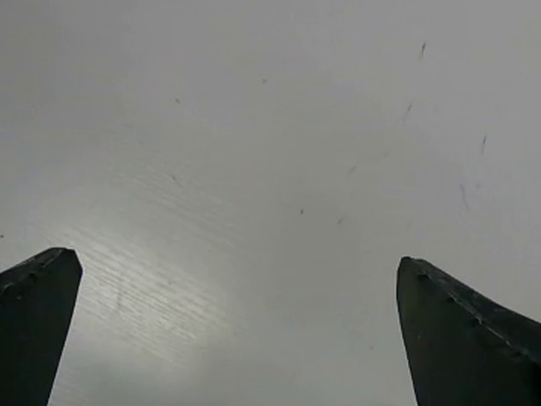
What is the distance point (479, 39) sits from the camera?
0.47m

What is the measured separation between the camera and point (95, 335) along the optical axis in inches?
14.21

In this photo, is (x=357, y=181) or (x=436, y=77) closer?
(x=357, y=181)

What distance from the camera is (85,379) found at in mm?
353

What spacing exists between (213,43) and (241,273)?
0.17m

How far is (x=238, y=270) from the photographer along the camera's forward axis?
15.32 inches

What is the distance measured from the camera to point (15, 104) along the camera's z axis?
15.21 inches

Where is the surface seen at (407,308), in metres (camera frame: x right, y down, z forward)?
(0.032, 0.025, 0.139)

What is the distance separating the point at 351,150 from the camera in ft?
1.40

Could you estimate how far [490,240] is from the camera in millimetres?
432

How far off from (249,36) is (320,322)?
0.690 feet

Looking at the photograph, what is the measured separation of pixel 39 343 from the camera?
12.5cm

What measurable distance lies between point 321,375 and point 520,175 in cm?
21.5

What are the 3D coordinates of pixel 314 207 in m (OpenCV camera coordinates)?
(0.030, 0.003, 0.411)

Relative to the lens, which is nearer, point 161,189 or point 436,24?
point 161,189

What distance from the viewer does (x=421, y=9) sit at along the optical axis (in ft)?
1.54

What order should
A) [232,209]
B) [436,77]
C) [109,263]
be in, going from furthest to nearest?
[436,77], [232,209], [109,263]

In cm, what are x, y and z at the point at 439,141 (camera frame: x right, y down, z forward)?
(12.6, -4.6, 44.4)

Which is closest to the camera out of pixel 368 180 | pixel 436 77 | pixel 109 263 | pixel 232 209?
pixel 109 263

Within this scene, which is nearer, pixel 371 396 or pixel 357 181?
pixel 371 396

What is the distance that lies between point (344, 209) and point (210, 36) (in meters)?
0.16

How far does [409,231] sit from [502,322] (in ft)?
1.07

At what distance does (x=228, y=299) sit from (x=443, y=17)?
0.28 m
